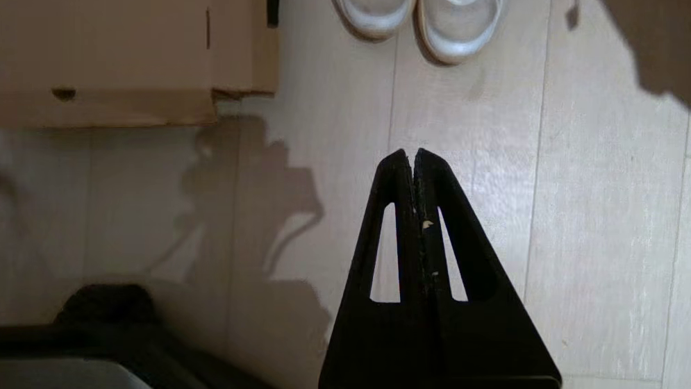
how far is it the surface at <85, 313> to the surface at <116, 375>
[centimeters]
Approximately 21.8 centimeters.
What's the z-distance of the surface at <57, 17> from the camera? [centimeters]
Approximately 50.8 centimeters.
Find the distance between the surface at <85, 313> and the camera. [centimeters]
Approximately 56.0 centimeters.
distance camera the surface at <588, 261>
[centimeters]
Approximately 62.1 centimeters.
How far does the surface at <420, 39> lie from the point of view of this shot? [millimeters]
Approximately 614 millimeters.
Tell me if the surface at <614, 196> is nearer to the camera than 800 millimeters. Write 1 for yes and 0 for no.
1
